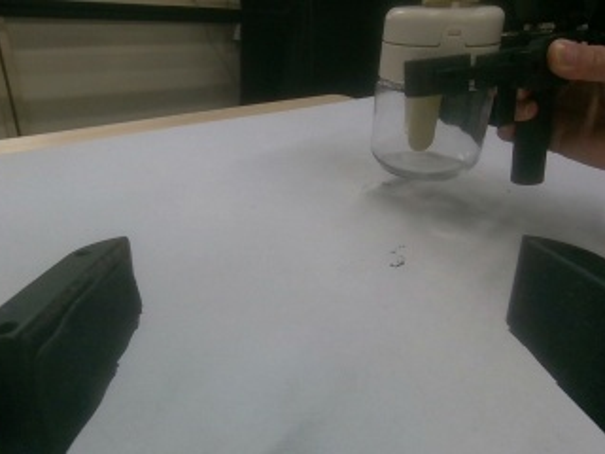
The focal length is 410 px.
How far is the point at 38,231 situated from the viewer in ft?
0.845

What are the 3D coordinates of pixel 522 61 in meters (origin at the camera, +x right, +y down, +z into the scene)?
(0.130, -0.098, 0.247)

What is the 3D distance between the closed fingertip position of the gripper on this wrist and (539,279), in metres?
0.053

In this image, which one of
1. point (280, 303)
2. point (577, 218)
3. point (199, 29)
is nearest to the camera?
point (280, 303)

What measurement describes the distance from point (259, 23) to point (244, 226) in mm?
1480

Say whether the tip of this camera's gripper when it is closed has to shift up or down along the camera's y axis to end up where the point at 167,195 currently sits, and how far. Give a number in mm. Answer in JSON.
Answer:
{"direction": "up", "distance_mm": 32}

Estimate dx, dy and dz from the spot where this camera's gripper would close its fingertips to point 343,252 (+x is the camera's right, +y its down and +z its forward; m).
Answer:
(0.023, 0.010, 0.165)

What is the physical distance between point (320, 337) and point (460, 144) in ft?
0.614

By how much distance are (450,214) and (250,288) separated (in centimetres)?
19.5

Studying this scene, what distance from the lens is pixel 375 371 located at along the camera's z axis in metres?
0.194

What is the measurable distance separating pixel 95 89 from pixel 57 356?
1622 millimetres

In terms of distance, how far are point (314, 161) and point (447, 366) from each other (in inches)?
10.17

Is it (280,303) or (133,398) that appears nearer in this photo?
(133,398)

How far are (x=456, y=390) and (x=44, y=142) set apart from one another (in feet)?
1.476

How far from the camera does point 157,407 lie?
6.41 inches

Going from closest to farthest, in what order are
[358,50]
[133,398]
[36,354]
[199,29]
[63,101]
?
1. [36,354]
2. [133,398]
3. [358,50]
4. [63,101]
5. [199,29]

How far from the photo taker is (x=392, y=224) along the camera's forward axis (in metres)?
0.322

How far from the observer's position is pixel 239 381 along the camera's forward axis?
17.9 centimetres

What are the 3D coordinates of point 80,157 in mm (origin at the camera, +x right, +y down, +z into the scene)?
(-202, -63, 362)

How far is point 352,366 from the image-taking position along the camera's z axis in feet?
0.640

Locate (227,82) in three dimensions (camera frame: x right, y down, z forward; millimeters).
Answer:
(-331, -638, 1796)

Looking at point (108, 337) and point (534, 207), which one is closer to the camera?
point (108, 337)

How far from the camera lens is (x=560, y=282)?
8.1cm

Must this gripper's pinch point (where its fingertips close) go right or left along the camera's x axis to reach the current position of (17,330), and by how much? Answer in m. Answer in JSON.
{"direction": "left", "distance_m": 0.045}

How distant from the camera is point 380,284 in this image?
0.253 meters

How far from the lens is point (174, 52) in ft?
5.144

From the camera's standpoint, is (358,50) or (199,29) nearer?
(358,50)
